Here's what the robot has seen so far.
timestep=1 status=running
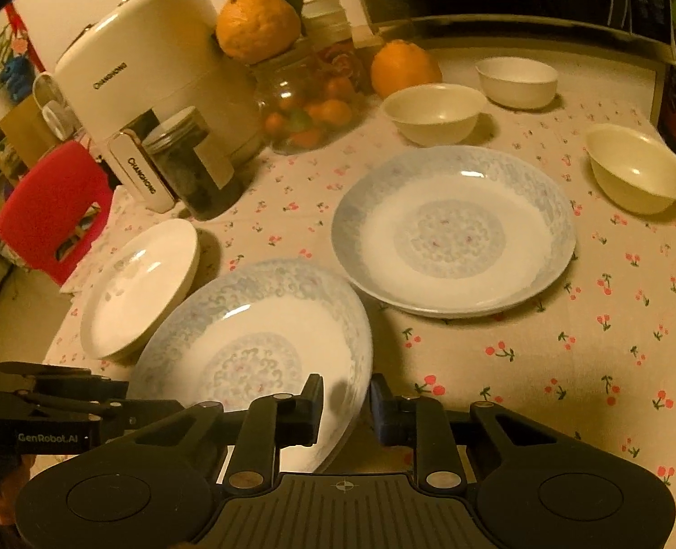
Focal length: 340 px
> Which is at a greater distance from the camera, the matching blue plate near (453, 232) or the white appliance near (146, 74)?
white appliance
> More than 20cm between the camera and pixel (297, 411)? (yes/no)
no
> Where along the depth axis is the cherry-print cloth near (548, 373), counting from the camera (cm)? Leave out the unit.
15.5
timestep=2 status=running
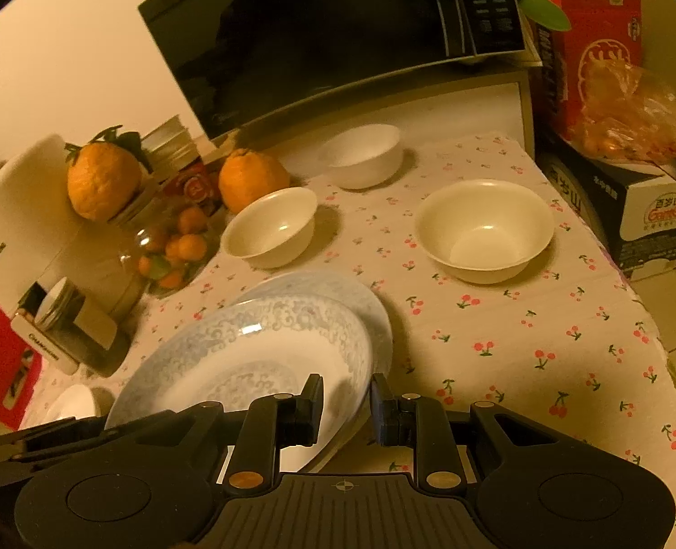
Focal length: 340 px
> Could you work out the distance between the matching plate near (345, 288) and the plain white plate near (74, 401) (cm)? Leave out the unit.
36.5
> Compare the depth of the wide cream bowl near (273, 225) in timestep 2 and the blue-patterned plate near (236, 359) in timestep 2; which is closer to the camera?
blue-patterned plate
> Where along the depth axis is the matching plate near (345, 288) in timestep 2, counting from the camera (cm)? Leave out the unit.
25.9
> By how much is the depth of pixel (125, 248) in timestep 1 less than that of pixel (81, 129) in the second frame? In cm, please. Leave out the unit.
12.6
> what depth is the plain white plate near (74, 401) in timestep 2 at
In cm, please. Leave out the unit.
30.1
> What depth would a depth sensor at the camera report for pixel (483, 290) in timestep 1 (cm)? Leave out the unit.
19.7
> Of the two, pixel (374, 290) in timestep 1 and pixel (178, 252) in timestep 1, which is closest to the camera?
pixel (374, 290) in timestep 1
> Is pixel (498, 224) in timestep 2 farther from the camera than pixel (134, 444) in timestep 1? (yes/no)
yes
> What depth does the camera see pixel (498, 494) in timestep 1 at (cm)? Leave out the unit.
4.6
